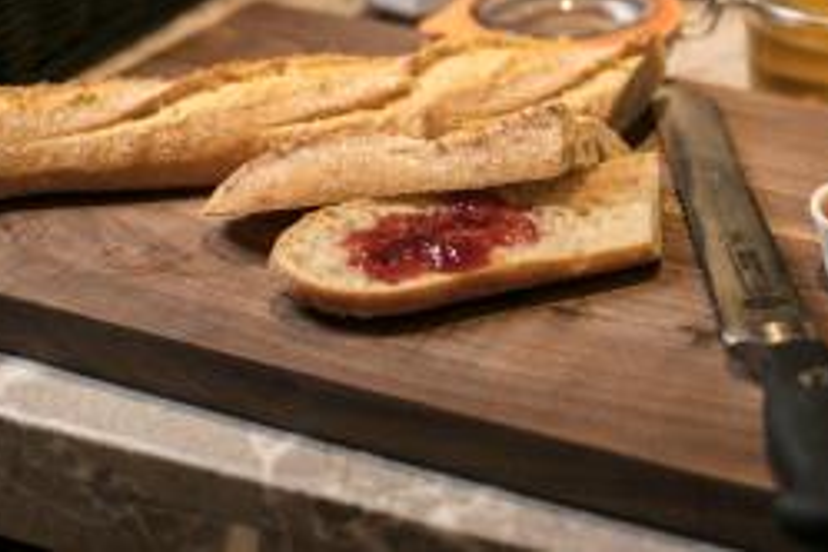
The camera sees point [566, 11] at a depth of 1481 millimeters.
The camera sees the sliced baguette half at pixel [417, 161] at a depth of 1269 millimeters.
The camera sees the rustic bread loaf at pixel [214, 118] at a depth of 1323 millimeters.
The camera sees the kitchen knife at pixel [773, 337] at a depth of 1186 millimeters.
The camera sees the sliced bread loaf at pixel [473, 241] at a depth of 1241 millimeters.
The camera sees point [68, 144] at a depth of 1310 millimeters.
